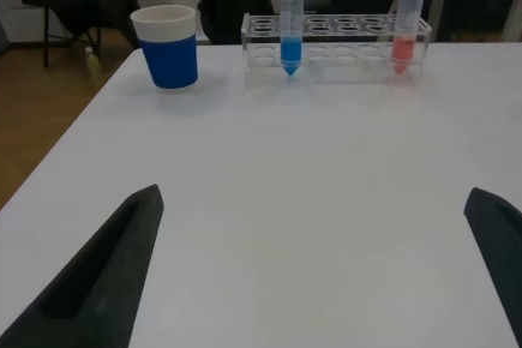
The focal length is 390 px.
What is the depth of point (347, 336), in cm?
24.2
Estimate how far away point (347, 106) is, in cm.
47.8
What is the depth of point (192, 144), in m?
0.413
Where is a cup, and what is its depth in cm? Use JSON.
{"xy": [163, 23], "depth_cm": 44.0}
